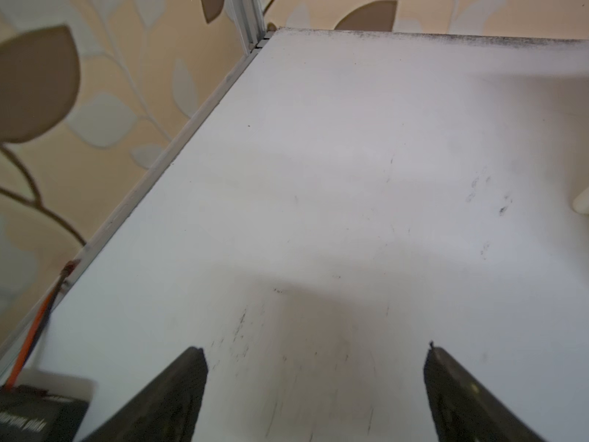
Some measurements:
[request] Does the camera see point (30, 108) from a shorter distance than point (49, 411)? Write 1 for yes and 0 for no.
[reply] 0
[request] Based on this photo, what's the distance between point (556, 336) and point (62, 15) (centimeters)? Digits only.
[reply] 43.3
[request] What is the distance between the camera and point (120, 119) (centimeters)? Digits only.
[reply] 28.4
